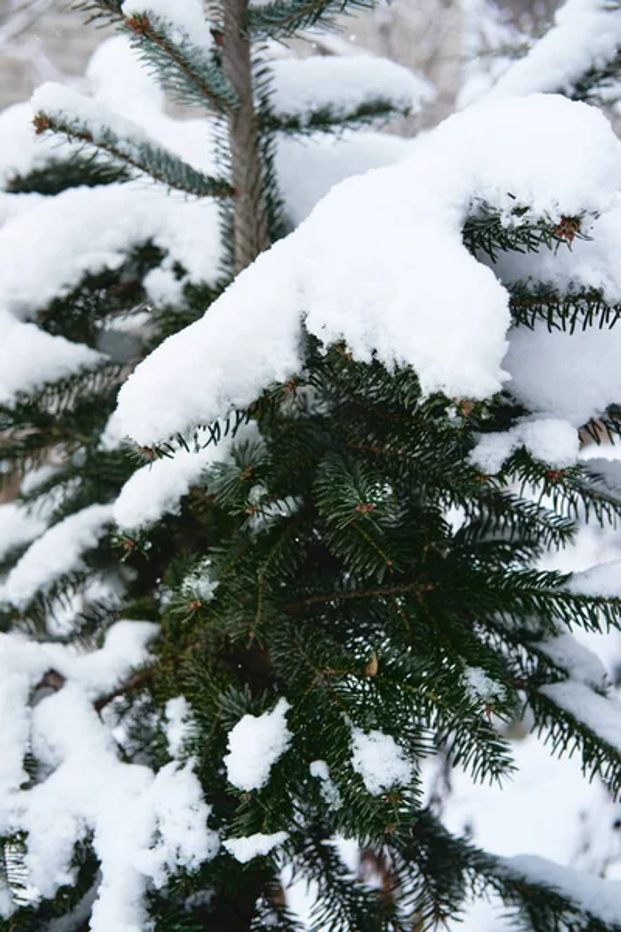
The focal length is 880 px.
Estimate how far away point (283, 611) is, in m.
0.680
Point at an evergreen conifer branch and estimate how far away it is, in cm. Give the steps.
Location: (134, 154)
Edges: (38, 114), (230, 194)
Apparent size = √((230 - 38)² + (194 - 114)²) = 208 px
Actual size ≈ 17.2 cm
Depth = focal length · actual size / apparent size = 880 · 17.2 / 208 = 72.8 cm
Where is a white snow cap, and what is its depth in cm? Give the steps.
Location: (343, 86)
Edges: (272, 84), (430, 86)
Apparent size = √((430 - 272)² + (86 - 84)²) = 158 px
Actual size ≈ 15.4 cm
Depth = focal length · actual size / apparent size = 880 · 15.4 / 158 = 85.8 cm
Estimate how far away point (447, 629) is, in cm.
64.0
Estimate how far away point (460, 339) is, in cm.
49.6
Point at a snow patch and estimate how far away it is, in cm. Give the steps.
Location: (256, 747)
Edges: (235, 785), (284, 699)
Apparent size = √((284 - 235)² + (785 - 699)²) = 99 px
Actual size ≈ 6.7 cm
Depth = focal length · actual size / apparent size = 880 · 6.7 / 99 = 59.6 cm
